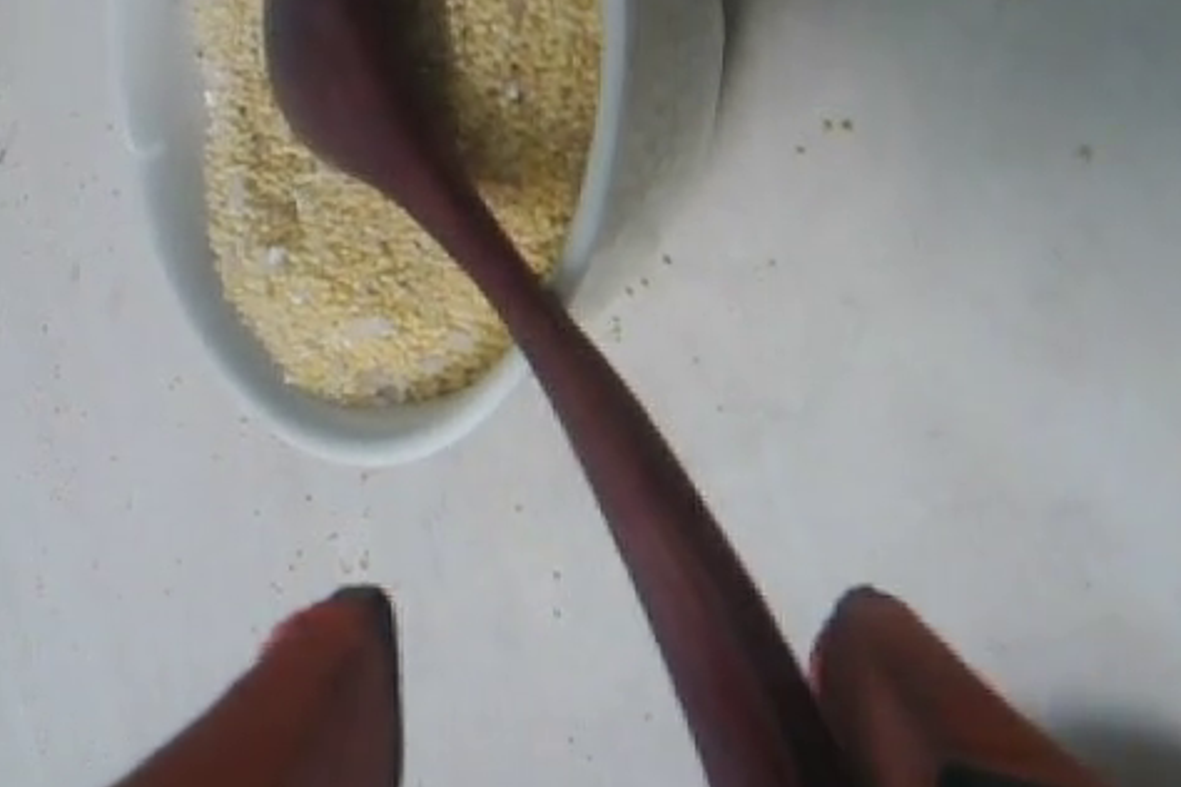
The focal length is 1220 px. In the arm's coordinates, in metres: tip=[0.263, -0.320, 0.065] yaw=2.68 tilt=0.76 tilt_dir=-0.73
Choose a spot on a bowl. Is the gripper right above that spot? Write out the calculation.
Bowl: at (646, 56)
Going straight down, the gripper lands at: (974, 508)
Offset right in the image ~ -0.021 m
Offset up in the image ~ 0.061 m
Image right, in the arm's axes = (cos(yaw), sin(yaw)) = (cos(2.68), sin(2.68)) = (-0.895, 0.445)
Image up, in the arm's axes = (-sin(yaw), cos(yaw)) = (-0.445, -0.895)
Move = offset right * image right + offset up * image up = -0.021 * (-0.895, 0.445) + 0.061 * (-0.445, -0.895) = (-0.008, -0.064) m
Goal = tip + move = (0.263, -0.320) + (-0.008, -0.064) = (0.255, -0.384) m
Distance to move = sqrt((-0.008)**2 + (-0.064)**2) = 0.064 m
Lined up (within 0.02 m)? 0.064 >= 0.02, so no
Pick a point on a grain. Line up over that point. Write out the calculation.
Grain: at (312, 255)
Going straight down, the gripper lands at: (974, 508)
Offset right in the image ~ -0.091 m
Offset up in the image ~ 0.033 m
Image right, in the arm's axes = (cos(yaw), sin(yaw)) = (cos(2.68), sin(2.68)) = (-0.895, 0.445)
Image up, in the arm's axes = (-sin(yaw), cos(yaw)) = (-0.445, -0.895)
Move = offset right * image right + offset up * image up = -0.091 * (-0.895, 0.445) + 0.033 * (-0.445, -0.895) = (0.067, -0.070) m
Goal = tip + move = (0.263, -0.320) + (0.067, -0.070) = (0.330, -0.390) m
Distance to move = sqrt(0.067**2 + (-0.070)**2) = 0.097 m
Lined up before the move (within 0.02 m)? 0.097 >= 0.02, so no
